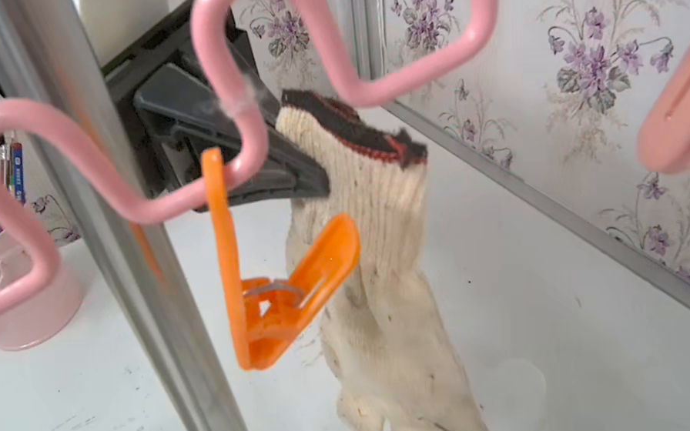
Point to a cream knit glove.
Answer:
(377, 273)

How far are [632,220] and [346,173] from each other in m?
0.424

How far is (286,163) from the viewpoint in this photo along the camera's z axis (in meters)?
0.205

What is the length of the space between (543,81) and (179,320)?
47.6cm

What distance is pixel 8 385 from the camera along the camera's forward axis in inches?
17.23

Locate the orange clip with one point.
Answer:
[283,298]

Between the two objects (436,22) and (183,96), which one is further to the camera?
(436,22)

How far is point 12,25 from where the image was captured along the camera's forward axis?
10.4cm

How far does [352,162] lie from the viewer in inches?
7.09

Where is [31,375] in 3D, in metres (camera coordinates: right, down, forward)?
(-0.280, 0.134, 0.443)

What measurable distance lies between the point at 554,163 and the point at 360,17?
12.38 inches

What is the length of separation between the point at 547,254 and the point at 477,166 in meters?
0.141

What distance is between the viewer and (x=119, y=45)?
20.5 centimetres

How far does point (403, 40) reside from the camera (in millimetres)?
694

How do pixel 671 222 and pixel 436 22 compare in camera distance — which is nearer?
pixel 671 222

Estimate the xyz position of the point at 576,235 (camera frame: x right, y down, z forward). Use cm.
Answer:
(21.5, 1.8, 50.7)

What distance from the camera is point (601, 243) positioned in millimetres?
501

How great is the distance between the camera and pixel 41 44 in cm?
10.8

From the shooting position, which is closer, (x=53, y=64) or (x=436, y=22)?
(x=53, y=64)
